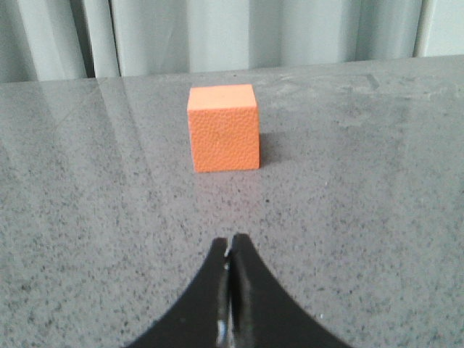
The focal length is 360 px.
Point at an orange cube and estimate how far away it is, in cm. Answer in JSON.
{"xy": [222, 112], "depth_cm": 29.5}
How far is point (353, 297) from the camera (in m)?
0.194
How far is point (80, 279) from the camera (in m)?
0.216
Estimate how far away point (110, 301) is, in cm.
20.1
